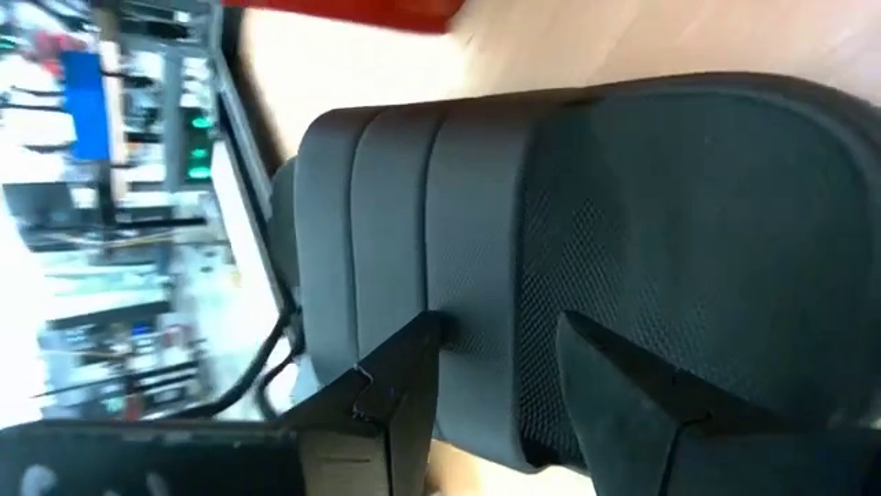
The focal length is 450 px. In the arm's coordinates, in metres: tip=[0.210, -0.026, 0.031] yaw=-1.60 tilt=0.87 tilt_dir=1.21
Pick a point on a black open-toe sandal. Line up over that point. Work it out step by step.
Black open-toe sandal: at (592, 248)
Spot straight below the gripper: (485, 330)
Offset right in the picture ≈ 0.020 m
Offset up in the picture ≈ 0.021 m
Picture right, in the arm's axes = (cos(yaw), sin(yaw)) = (cos(-1.60), sin(-1.60)) = (-0.029, -1.000)
Picture up, in the arm's axes = (-sin(yaw), cos(yaw)) = (1.000, -0.029)
Move = offset right × picture right + offset up × picture up = 0.020 × (-0.029, -1.000) + 0.021 × (1.000, -0.029) = (0.020, -0.021) m
Target = tip + move = (0.210, -0.026) + (0.020, -0.021) = (0.230, -0.047) m
Distance to move = √(0.020² + (-0.021)²) = 0.029 m
Already lined up (within 0.02 m)? 0.029 ≥ 0.02, so no
